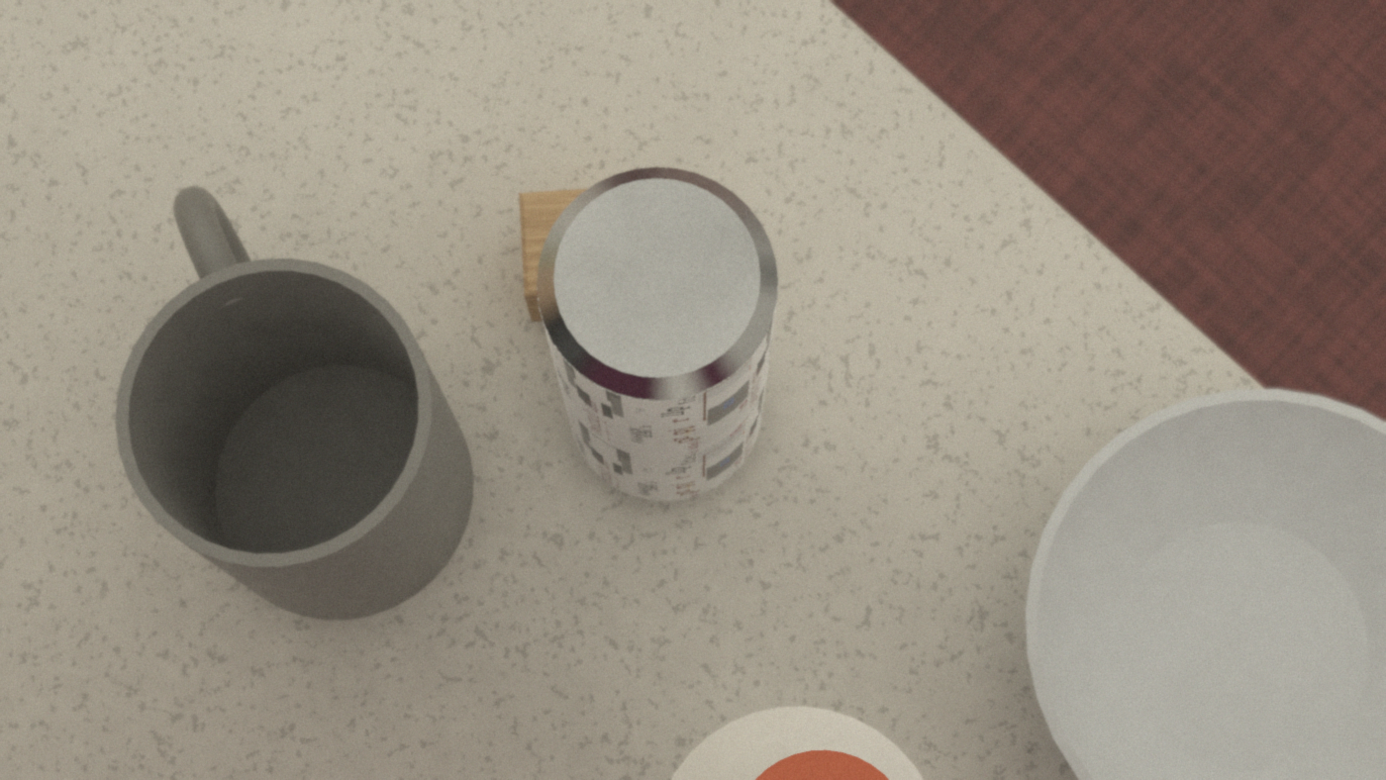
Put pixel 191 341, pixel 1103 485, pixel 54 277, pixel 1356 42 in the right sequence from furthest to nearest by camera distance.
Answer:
pixel 1356 42, pixel 54 277, pixel 1103 485, pixel 191 341

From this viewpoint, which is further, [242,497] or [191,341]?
[242,497]

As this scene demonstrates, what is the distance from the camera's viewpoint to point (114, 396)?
0.61 meters

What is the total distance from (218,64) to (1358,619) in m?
0.35

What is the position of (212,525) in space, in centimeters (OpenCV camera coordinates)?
(-12.7, 3.6, 58.8)

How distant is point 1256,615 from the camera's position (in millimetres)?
596

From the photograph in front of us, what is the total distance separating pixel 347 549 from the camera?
20.06 inches

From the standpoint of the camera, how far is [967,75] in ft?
4.44

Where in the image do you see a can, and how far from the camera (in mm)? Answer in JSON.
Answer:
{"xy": [660, 329], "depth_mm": 480}

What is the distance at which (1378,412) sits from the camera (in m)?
1.31

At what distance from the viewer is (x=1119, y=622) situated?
1.953 feet

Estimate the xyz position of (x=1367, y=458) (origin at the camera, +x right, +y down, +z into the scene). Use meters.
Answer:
(0.177, 0.018, 0.583)

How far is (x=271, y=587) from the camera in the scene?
0.54 metres

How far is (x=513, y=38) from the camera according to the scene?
0.64 m

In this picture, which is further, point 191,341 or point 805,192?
point 805,192

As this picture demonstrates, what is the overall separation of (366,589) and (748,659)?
106 mm

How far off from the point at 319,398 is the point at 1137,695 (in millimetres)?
235

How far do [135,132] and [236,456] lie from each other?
0.10 meters
